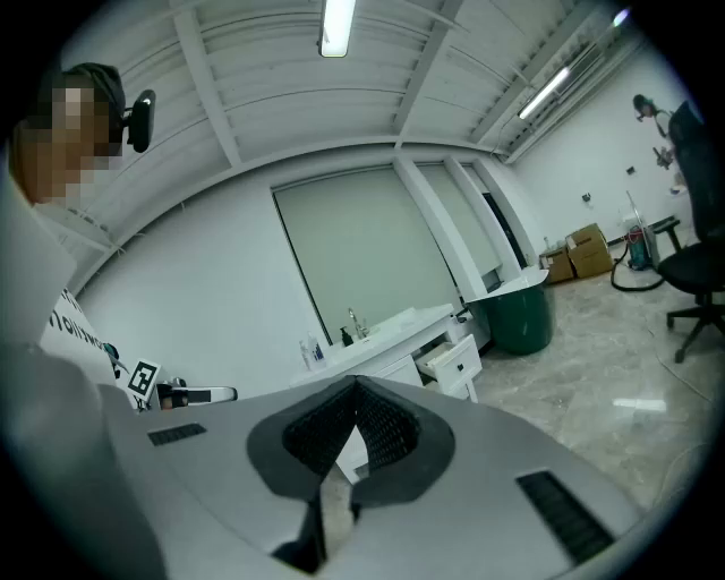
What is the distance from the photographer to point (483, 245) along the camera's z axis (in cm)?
201.3

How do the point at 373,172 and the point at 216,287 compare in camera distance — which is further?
the point at 373,172

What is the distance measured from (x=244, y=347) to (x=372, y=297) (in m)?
1.159

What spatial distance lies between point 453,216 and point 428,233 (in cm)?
53.5

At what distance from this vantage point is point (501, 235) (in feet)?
6.206

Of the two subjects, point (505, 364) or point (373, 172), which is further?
point (373, 172)

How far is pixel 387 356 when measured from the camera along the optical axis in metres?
0.860

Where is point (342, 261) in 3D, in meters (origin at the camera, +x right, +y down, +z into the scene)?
(-0.177, -0.272, 1.587)

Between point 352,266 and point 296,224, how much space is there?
0.699 meters

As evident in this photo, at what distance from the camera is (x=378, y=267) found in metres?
1.655

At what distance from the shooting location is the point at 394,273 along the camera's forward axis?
5.515 ft

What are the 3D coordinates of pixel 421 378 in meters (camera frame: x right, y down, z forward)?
(0.355, 0.523, 0.905)

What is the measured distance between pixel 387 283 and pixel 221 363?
160.5 centimetres

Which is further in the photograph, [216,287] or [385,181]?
[385,181]

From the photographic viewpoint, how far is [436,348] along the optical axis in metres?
0.981

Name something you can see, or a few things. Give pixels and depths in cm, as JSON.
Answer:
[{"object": "drawer", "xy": [451, 364], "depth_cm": 72.3}]

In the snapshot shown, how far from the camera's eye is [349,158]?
5.350ft

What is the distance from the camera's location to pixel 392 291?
64.71 inches
